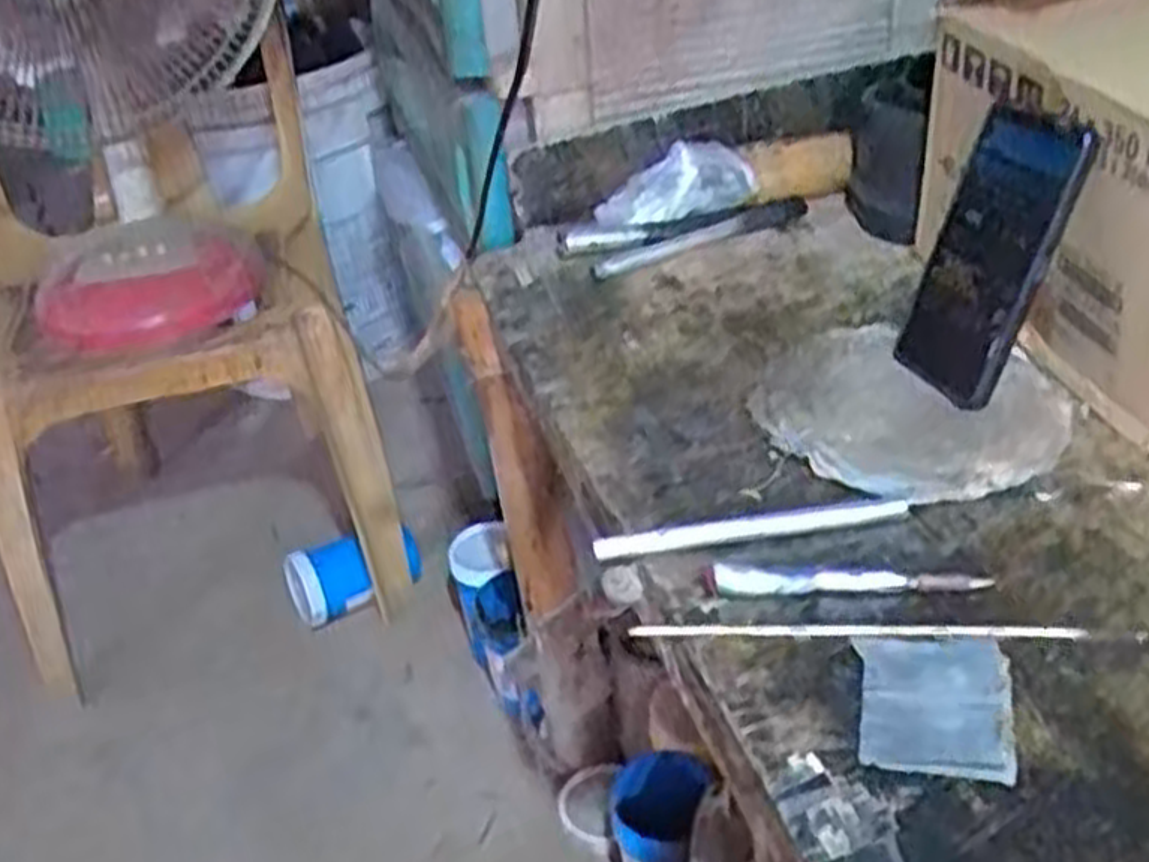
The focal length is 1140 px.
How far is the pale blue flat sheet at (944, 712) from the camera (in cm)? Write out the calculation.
Edge pixels: (860, 712), (1013, 712)
True span across the view: about 6.5 cm
Span in pixels = 1013 - 860 = 153 px
Depth = focal length * true span / span in pixels = 1140 * 6.5 / 153 = 48.4 cm
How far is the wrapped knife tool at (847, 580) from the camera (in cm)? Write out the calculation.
Edge pixels: (702, 580), (994, 580)
True span across the view: about 14.0 cm
Span in pixels = 994 - 702 = 292 px
Depth = focal length * true span / span in pixels = 1140 * 14.0 / 292 = 54.7 cm
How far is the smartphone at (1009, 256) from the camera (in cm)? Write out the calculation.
Edge pixels: (1053, 116), (937, 392)
True span across the view: about 16.9 cm
Span in pixels = sqrt((1053 - 937)^2 + (392 - 116)^2) = 299 px
Depth = focal length * true span / span in pixels = 1140 * 16.9 / 299 = 64.4 cm
